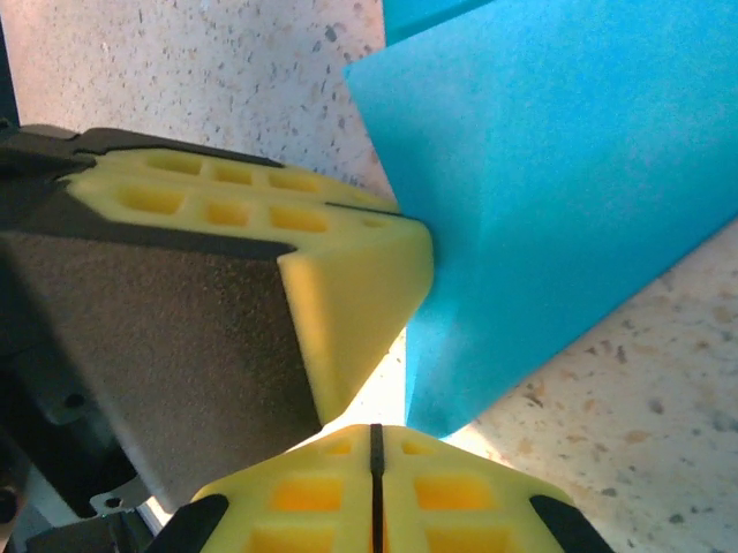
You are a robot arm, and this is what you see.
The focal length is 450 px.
> Give me the range from the camera to the surface at x=105, y=138. Give it in cm.
9.0
> Taking depth into account, what's the distance between the surface at x=489, y=47 and the surface at x=223, y=497, in cm?
7.7
> Please give distance of the surface at x=96, y=188 from the sheet at x=554, y=173. Give it in cm.
7.1
> What's the distance between the surface at x=105, y=138 and the surface at x=245, y=476, in cm?
7.1
> Along the viewing direction, how far away is the surface at x=96, y=188, in cm?
6.9
> The surface at x=715, y=430 to the surface at x=571, y=259, how far, in cm?
3.2
